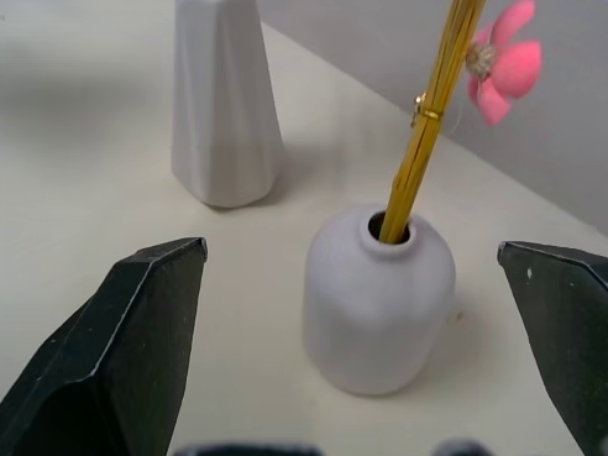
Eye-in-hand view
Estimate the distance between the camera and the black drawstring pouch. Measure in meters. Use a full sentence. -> I'd need a view that shows the black drawstring pouch, and this one doesn't.
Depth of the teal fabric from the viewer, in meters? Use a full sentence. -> I can't tell, because I don't see any teal fabric.
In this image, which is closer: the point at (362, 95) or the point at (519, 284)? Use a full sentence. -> Depth-wise, of the point at (362, 95) and the point at (519, 284), the nearer is the point at (519, 284).
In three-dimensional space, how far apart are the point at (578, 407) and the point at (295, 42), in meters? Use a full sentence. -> The straight-line distance between the point at (578, 407) and the point at (295, 42) is 0.494 meters.
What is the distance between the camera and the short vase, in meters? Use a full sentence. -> Seen from the camera, the short vase lies at a depth of 0.205 meters.
